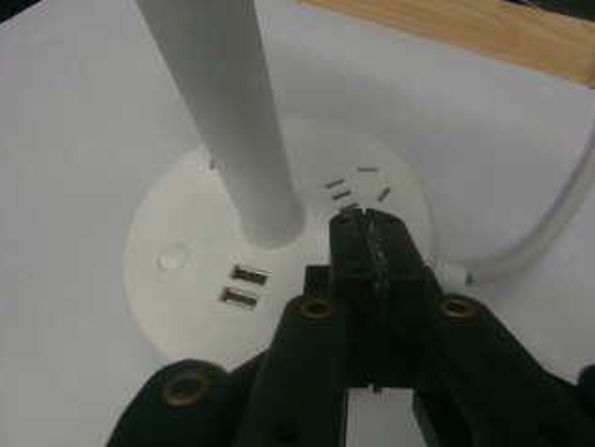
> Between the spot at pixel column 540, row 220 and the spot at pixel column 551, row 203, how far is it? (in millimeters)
11 millimeters
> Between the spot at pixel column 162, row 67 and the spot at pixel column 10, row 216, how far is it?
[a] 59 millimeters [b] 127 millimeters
[b]
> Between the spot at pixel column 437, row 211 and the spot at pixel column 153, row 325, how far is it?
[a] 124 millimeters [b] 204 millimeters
[a]
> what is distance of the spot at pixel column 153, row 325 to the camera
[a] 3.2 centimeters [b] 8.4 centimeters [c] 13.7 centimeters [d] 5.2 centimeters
[c]
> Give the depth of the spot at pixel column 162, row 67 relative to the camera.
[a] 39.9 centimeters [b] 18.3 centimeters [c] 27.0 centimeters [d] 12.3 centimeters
[c]
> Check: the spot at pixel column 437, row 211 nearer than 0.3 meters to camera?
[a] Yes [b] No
[a]
